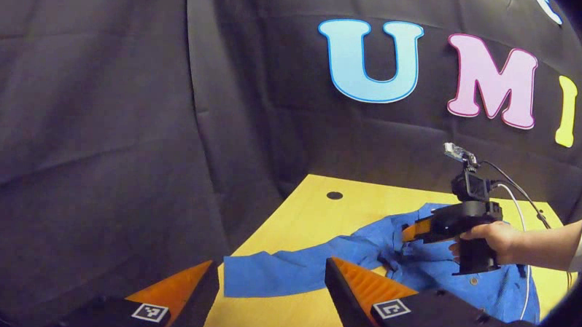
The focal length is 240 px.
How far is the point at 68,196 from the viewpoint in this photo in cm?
36.2

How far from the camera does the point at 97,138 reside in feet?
1.399

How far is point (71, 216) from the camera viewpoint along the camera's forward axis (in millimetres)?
363

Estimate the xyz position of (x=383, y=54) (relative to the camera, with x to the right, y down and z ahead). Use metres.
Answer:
(0.276, -0.355, 0.570)

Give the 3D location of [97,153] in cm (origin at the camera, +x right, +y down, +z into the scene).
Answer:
(-47.6, -2.8, 43.1)

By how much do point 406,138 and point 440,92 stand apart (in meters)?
0.199

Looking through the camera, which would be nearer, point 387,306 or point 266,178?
point 387,306

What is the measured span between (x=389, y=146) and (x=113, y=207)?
0.840 meters

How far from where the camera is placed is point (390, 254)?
1.515 feet

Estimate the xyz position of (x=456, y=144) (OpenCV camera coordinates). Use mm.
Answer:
(531, -66, 608)

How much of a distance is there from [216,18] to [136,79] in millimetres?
390

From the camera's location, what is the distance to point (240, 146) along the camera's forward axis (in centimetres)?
82.4

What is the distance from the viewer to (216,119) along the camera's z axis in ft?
2.443

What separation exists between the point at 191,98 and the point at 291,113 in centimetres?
33.1

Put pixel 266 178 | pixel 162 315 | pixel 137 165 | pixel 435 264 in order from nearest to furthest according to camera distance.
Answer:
1. pixel 162 315
2. pixel 435 264
3. pixel 137 165
4. pixel 266 178

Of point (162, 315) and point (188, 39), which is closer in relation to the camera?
point (162, 315)

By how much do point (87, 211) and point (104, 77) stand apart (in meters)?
0.396

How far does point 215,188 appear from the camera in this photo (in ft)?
2.648

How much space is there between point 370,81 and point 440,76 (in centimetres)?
22.8

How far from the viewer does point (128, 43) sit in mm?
440

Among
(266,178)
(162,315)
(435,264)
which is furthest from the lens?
(266,178)

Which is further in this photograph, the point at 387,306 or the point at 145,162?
the point at 145,162

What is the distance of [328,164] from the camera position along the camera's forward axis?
804 mm
